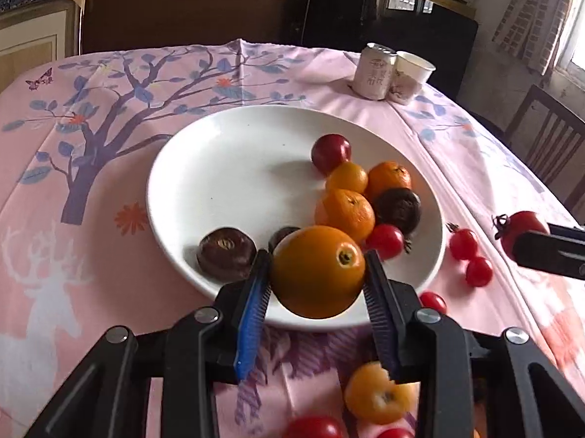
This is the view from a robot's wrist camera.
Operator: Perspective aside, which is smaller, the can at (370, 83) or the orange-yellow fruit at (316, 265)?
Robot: orange-yellow fruit
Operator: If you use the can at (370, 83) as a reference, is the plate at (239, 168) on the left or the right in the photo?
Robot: left
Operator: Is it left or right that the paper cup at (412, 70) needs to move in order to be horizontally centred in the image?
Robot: left
